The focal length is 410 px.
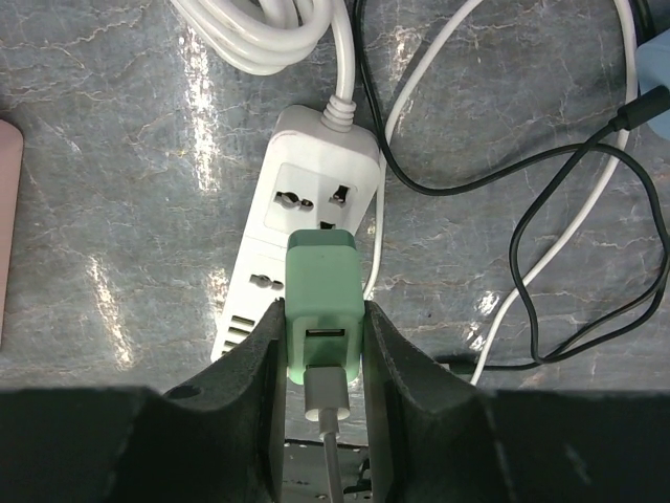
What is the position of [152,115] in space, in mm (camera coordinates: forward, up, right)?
(189, 64, -84)

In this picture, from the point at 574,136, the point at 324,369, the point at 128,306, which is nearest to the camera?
the point at 324,369

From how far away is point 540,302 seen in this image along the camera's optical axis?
9.72 inches

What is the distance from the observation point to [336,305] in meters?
0.13

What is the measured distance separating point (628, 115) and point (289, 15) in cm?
13.3

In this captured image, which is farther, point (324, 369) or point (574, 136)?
point (574, 136)

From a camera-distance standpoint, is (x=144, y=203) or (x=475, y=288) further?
(x=475, y=288)

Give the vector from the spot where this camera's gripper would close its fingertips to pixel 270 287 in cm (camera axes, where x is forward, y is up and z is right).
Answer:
(5.9, 0.3, -3.0)

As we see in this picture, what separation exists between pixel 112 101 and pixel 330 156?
107 mm

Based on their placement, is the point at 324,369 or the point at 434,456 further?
the point at 324,369

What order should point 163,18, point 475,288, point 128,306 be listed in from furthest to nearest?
point 128,306
point 475,288
point 163,18

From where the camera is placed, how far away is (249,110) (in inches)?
7.34

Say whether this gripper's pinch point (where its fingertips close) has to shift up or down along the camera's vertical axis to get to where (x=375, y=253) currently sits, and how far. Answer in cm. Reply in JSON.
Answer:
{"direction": "up", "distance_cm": 2.0}

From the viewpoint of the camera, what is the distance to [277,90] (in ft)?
0.59

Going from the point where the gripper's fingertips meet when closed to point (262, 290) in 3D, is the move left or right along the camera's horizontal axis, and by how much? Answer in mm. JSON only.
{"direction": "left", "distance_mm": 35}

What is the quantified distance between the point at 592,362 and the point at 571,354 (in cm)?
2.4

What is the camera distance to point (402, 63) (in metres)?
0.17

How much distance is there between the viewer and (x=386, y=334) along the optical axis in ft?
0.35

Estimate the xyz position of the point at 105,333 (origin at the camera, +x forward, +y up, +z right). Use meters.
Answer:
(0.280, -0.056, -0.157)

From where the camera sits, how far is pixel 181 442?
4.5 cm

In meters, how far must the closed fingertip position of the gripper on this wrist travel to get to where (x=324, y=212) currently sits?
0.05

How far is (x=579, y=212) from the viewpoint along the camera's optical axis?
202 mm

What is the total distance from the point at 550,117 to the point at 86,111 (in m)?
0.21

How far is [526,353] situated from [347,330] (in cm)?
19.5

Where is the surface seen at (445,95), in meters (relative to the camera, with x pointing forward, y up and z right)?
(0.179, 0.069, 0.049)

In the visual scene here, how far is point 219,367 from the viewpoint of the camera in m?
0.09

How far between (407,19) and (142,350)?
0.867 feet
